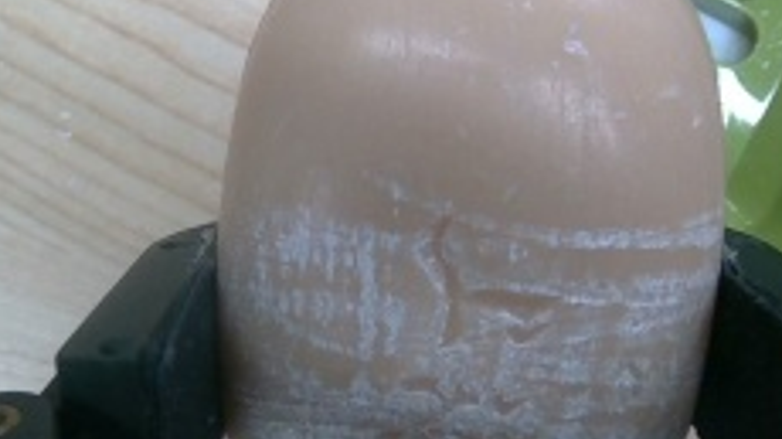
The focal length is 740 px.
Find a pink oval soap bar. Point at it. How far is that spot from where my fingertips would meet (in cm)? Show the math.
Where the fingertips would meet: at (468, 308), depth ≈ 11.2 cm
Pink oval soap bar: at (474, 195), depth ≈ 6.7 cm
Forward = object depth − fingertip depth = 6.7 − 11.2 = -4.5 cm
Right of the fingertips ≈ -0.3 cm
Down from the fingertips ≈ -1.3 cm
Distance = √(forward² + right² + down²) = √((-4.5)² + (-0.3)² + (-1.3)²) = 4.7 cm
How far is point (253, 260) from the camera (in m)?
0.076
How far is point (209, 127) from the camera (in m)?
0.152
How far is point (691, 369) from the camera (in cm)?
7.8
